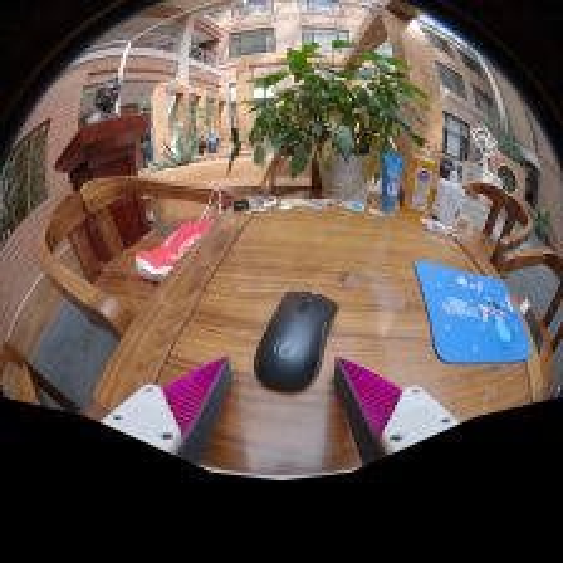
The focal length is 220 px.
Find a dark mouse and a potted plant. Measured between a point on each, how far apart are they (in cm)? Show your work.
Dark mouse: pixel (290, 350), depth ≈ 18.3 cm
Potted plant: pixel (340, 121), depth ≈ 72.9 cm
Offset across the image ≈ 77.6 cm
Depth offset = 72.9 - 18.3 = 54.6 cm
Straight-line distance = √(offset across the image² + depth offset²) = √(77.6² + 54.6²) = 94.9 cm
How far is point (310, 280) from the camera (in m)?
0.306
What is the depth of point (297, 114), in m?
0.772
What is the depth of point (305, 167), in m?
0.817
